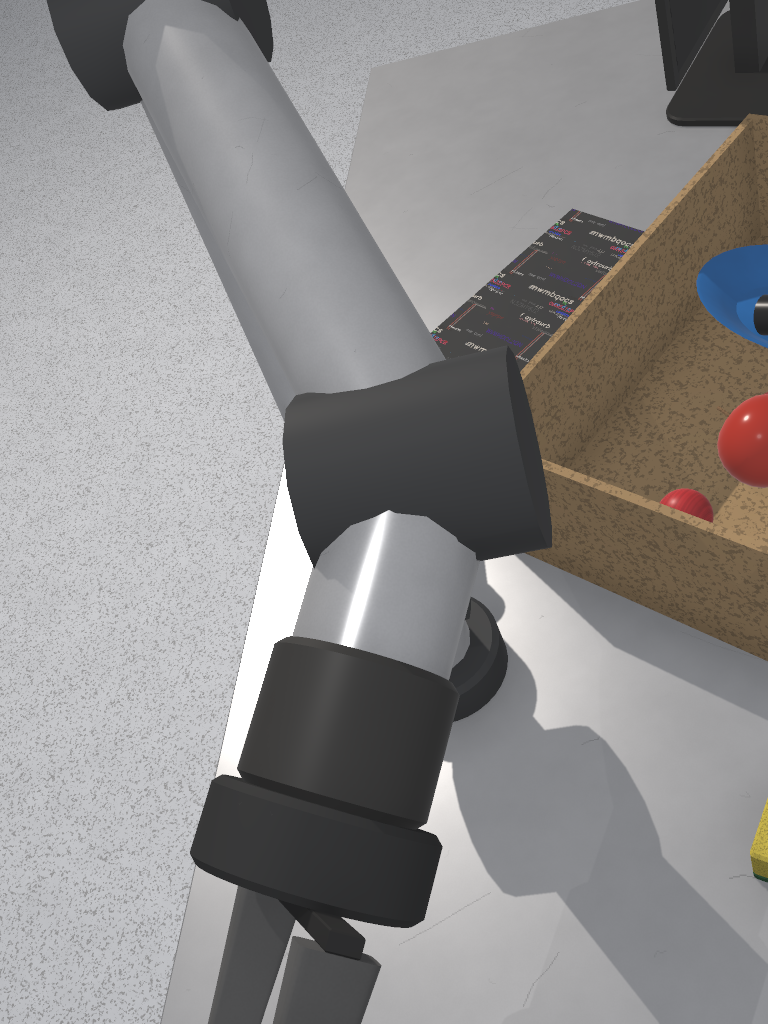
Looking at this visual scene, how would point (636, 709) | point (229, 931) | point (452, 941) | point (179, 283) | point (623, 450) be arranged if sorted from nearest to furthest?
point (229, 931) → point (452, 941) → point (636, 709) → point (623, 450) → point (179, 283)

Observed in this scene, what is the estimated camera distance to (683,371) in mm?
916

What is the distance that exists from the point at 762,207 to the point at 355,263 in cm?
69.0

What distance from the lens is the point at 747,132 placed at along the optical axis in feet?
3.00

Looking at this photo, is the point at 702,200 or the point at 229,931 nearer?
the point at 229,931

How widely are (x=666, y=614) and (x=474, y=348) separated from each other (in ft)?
1.06

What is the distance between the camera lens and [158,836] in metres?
1.61

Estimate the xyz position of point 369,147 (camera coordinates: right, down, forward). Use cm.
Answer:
(-1.7, -43.4, 131.7)

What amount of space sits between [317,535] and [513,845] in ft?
1.32

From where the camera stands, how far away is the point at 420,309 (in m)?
1.08

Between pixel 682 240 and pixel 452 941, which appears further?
pixel 682 240

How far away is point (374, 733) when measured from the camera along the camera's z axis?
33.9cm

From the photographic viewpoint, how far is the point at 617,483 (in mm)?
860

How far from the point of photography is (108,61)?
481 millimetres

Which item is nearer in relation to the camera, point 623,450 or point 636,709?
point 636,709

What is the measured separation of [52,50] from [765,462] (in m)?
3.68

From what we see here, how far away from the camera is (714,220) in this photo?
92.3 cm

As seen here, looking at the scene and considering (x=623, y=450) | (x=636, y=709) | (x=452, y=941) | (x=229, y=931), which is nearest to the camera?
(x=229, y=931)

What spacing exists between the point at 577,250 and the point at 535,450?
67.3 centimetres

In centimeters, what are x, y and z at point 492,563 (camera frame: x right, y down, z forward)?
(8.3, 4.0, 85.1)

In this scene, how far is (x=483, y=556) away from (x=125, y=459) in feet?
6.26

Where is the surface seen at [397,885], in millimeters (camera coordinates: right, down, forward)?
(4, 112, 331)

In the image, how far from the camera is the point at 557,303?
98.3 centimetres
